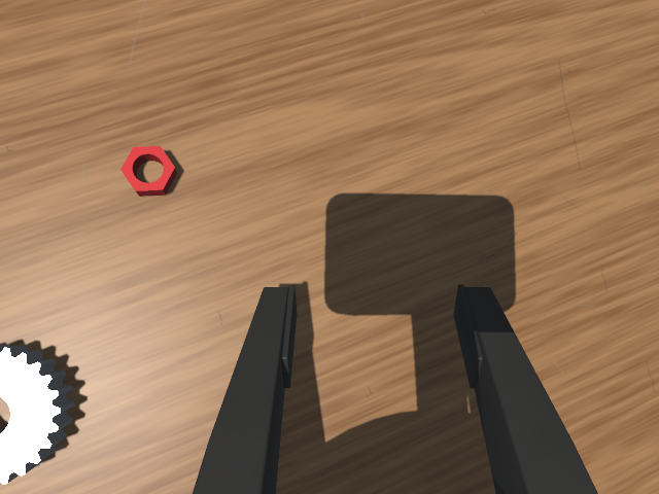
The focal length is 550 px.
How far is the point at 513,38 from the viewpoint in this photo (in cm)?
18.8

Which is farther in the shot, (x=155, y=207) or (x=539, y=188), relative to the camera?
(x=539, y=188)

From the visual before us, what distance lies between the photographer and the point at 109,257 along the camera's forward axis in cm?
15.7

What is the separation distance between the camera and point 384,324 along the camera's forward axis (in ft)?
0.549

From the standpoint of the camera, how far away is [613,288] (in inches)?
7.13

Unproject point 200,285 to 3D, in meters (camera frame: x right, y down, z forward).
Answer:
(-0.038, 0.011, 0.160)

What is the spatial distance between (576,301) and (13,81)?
0.604 feet

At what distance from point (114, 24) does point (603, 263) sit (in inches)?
6.78

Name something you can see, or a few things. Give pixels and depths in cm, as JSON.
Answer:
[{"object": "nut", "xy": [144, 156], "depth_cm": 15.8}]

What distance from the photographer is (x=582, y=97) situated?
0.189 meters

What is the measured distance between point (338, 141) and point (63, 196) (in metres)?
0.082

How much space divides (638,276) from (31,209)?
0.624 feet

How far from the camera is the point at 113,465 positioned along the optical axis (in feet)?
0.492

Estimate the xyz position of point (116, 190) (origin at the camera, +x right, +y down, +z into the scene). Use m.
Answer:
(-0.062, -0.016, 0.160)

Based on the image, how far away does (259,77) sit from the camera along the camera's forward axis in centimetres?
17.1

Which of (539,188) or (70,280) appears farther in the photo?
(539,188)

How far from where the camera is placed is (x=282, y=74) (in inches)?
6.80
